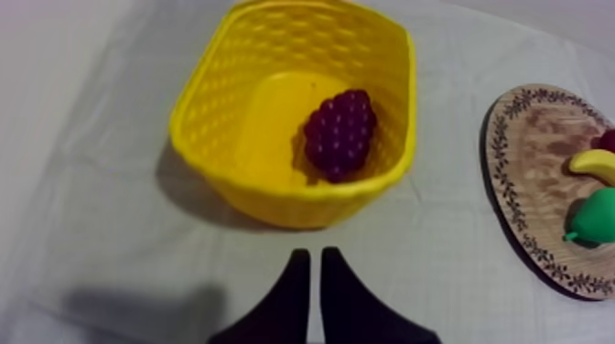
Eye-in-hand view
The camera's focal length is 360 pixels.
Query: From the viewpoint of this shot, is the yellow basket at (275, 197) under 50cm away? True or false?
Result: true
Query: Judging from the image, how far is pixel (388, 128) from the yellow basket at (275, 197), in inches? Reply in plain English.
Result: Between pixel (388, 128) and the yellow basket at (275, 197), the distance is 5.3in.
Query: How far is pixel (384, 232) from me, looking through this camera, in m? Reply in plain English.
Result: In camera coordinates, pixel (384, 232) has a depth of 0.338m.
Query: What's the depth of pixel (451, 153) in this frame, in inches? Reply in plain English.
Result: The estimated depth of pixel (451, 153) from the camera is 15.1in.
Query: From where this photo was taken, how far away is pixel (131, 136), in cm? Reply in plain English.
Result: Pixel (131, 136) lies at roughly 38.3cm from the camera.
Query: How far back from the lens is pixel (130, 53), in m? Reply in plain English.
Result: Pixel (130, 53) appears at a camera distance of 0.448m.
